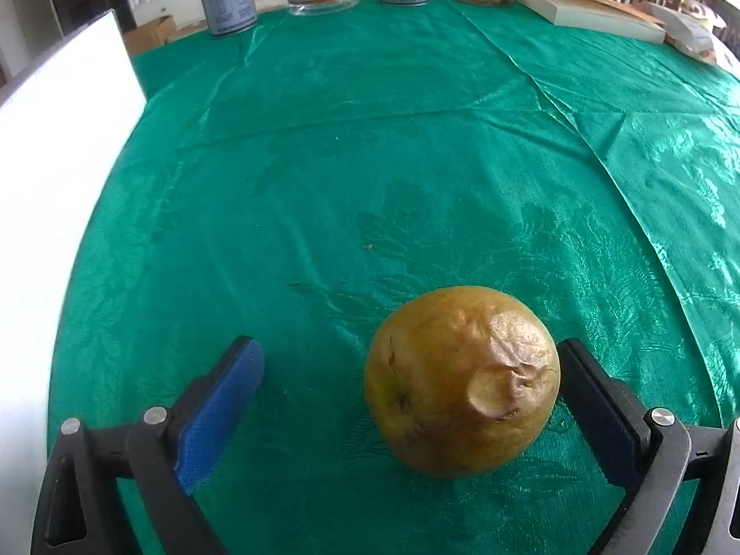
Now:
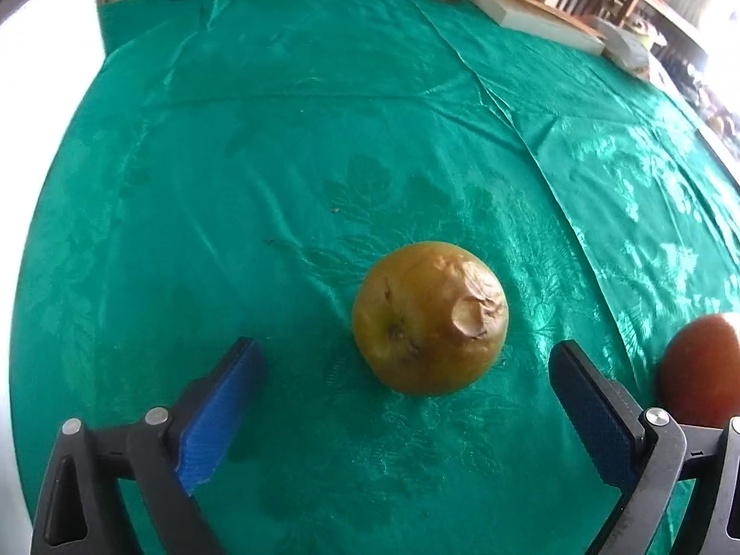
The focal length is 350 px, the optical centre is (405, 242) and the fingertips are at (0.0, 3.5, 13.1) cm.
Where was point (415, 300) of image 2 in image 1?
[423, 369]
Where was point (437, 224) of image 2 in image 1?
[489, 255]
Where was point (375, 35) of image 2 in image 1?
[418, 49]
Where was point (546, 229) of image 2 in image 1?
[621, 249]
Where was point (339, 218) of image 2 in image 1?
[373, 256]
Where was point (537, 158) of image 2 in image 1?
[606, 165]
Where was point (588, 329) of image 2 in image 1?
[671, 371]
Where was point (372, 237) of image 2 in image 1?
[409, 275]
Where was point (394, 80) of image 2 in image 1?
[439, 94]
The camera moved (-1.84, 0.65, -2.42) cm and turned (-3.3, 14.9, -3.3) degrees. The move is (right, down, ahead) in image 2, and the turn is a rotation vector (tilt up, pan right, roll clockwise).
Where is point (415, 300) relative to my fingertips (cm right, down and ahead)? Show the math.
Match in image 1: (423, 369)
Lens distortion: small
Corrected for the turn = (423, 369) rotated by (3.3, -14.9, 3.3) degrees = (325, 347)
Shift in x = 325 - 415 = -90 px
Pixels from centre = 325 - 405 = -80 px
Depth = (focal length * move right - pixels from centre * move ahead) / shift = (350 * (-1.84) - (-80) * (-2.42)) / (-90) = (-644 - 193.6) / (-90) = -837.6 / (-90) = 9.3 cm
Right of the camera = (x - centre x) * depth / focal length = (415 - 405) * 9.3 / 350 = 0.3 cm
Down from the camera = (y - centre y) * depth / focal length = (300 - 242) * 9.3 / 350 = 1.5 cm
From the fingertips = (right, down, depth) - fingertips = (0.3, 1.5, 9.3) - (0.0, 3.5, 13.1) = (0.3, -2.0, -3.8) cm
If I closed now, would that point be between the fingertips? no
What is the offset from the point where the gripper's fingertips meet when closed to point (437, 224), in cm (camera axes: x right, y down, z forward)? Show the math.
Match in image 1: (489, 255)
Lens distortion: small
Corrected for the turn = (489, 255) rotated by (3.3, -14.9, 3.3) degrees = (396, 237)
Shift in x = 396 - 437 = -41 px
Pixels from centre = 396 - 405 = -9 px
Depth = (focal length * move right - pixels from centre * move ahead) / shift = (350 * (-1.84) - (-9) * (-2.42)) / (-41) = (-644 - 21.78) / (-41) = -665.78 / (-41) = 16.2 cm
Right of the camera = (x - centre x) * depth / focal length = (437 - 405) * 16.2 / 350 = 1.5 cm
Down from the camera = (y - centre y) * depth / focal length = (224 - 242) * 16.2 / 350 = -0.8 cm
From the fingertips = (right, down, depth) - fingertips = (1.5, -0.8, 16.2) - (0.0, 3.5, 13.1) = (1.5, -4.3, 3.1) cm
If I closed now, would that point be between the fingertips? no
